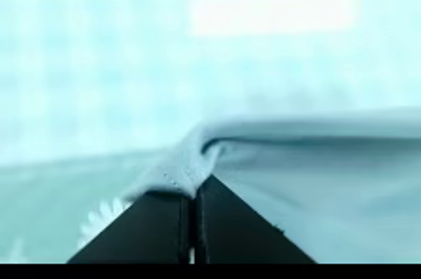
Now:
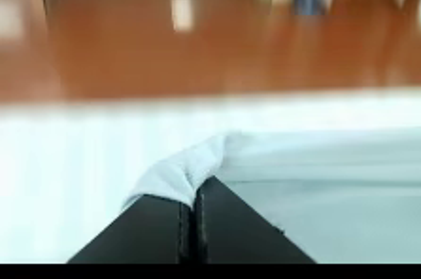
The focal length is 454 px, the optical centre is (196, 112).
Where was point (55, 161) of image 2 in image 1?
out of view
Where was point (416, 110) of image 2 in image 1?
out of view
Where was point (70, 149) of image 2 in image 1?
out of view
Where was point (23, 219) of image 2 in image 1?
out of view
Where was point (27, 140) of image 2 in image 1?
out of view
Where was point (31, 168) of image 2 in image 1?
out of view
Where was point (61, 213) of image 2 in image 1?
out of view
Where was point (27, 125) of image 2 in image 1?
out of view
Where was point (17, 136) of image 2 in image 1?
out of view
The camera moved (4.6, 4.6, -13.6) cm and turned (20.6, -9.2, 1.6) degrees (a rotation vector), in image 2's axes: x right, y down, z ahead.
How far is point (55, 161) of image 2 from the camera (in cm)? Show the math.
Match in image 1: out of view, so can't triangulate
Depth by eye ≈ 85.6 cm
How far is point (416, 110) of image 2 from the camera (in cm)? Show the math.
Match in image 1: out of view, so can't triangulate
Depth by eye ≈ 103.3 cm
